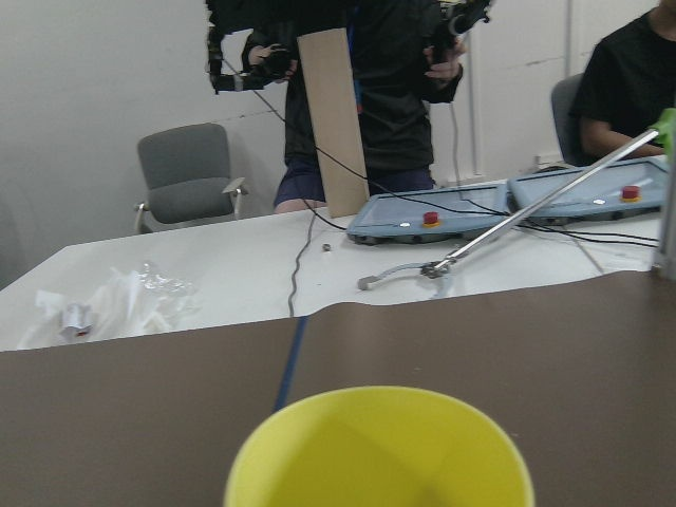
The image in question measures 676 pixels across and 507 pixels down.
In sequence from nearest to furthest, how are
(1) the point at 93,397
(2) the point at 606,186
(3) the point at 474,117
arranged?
(1) the point at 93,397 → (2) the point at 606,186 → (3) the point at 474,117

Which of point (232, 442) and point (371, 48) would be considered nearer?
point (232, 442)

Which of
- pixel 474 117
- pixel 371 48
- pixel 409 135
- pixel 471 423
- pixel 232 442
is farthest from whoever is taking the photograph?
pixel 474 117

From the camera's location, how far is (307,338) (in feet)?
1.688

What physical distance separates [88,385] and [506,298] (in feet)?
1.460

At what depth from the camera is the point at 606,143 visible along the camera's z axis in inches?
58.63

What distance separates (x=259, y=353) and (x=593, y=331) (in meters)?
0.318

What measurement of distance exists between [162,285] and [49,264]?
46.4 centimetres

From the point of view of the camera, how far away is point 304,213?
3.881 ft

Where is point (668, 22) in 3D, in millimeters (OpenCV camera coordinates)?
(943, -669, 1393)

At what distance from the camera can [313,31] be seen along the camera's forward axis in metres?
0.944

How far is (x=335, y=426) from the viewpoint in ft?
0.498

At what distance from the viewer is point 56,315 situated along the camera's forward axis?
0.852 meters

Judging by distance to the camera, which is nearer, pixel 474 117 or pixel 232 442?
pixel 232 442

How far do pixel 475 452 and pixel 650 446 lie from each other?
259mm

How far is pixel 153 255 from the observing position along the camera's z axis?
1113mm

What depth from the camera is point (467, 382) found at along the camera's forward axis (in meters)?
0.410

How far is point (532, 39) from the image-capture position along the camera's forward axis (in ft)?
7.046

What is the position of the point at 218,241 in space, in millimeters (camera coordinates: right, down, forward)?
(-274, -34, 1118)

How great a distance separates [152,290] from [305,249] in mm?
295

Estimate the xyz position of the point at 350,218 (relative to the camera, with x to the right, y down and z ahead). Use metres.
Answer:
(0.026, -0.085, 1.089)

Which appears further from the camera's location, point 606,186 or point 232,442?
point 606,186

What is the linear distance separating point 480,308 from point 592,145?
1.278 meters
